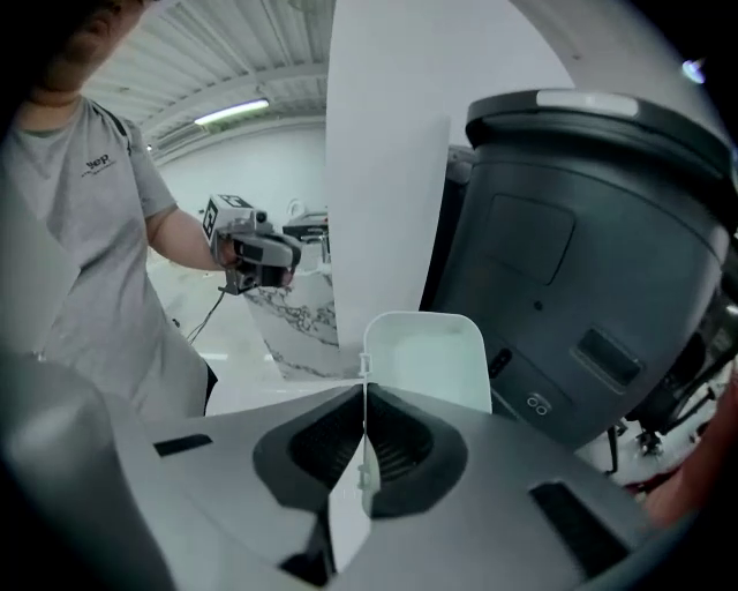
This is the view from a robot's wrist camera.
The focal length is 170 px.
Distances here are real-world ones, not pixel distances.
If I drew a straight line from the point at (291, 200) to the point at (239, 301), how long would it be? 250.5 cm
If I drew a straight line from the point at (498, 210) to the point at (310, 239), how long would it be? 80.0 cm
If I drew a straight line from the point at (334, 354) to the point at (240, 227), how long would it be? 92.0 cm
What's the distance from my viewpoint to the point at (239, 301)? 181.7 cm
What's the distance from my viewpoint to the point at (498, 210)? 25.0 cm
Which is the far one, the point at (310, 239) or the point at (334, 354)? the point at (334, 354)
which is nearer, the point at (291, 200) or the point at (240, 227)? the point at (240, 227)
